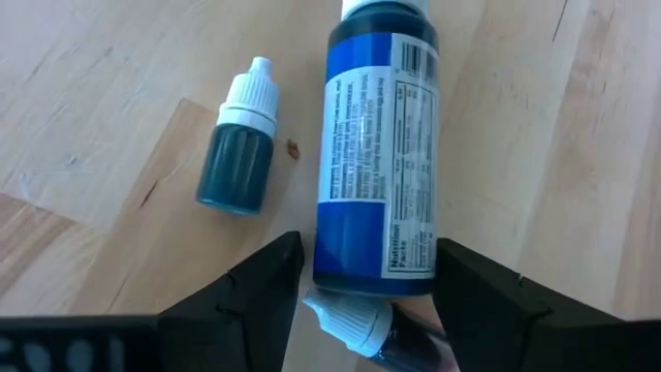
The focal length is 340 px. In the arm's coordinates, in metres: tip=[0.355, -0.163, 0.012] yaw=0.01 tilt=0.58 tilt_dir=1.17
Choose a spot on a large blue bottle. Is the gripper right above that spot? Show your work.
Large blue bottle: pixel (377, 155)
Spot straight below the gripper: (364, 247)
Offset right in the picture ≈ -0.008 m (measured parallel to the ground, though from here the point appears right of the landing spot)
Offset up in the picture ≈ 0.022 m
Picture right, in the arm's axes = (cos(yaw), sin(yaw)) = (cos(0.01), sin(0.01)) = (1.000, 0.010)
Picture up, in the arm's axes = (-sin(yaw), cos(yaw)) = (-0.010, 1.000)
Move = offset right * picture right + offset up * picture up = -0.008 * (1.000, 0.010) + 0.022 * (-0.010, 1.000) = (-0.008, 0.022) m
Target = tip + move = (0.355, -0.163) + (-0.008, 0.022) = (0.347, -0.141) m
Length of the move = sqrt((-0.008)^2 + 0.022^2) = 0.023 m
Lined up (within 0.02 m)? 0.023 >= 0.02, so no
